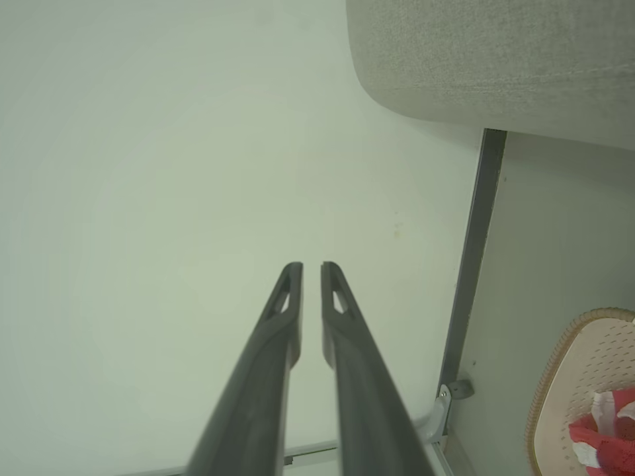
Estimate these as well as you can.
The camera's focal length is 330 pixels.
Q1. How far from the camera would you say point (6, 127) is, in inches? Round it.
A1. Approximately 19 inches.

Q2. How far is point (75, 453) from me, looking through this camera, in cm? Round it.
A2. Approximately 75 centimeters.

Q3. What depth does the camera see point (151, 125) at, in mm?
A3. Approximately 515 millimeters.

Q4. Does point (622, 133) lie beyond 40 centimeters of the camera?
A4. No.

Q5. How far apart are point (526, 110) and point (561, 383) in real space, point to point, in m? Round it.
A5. Approximately 0.36 meters.

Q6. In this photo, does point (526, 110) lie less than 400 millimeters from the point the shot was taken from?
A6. Yes.

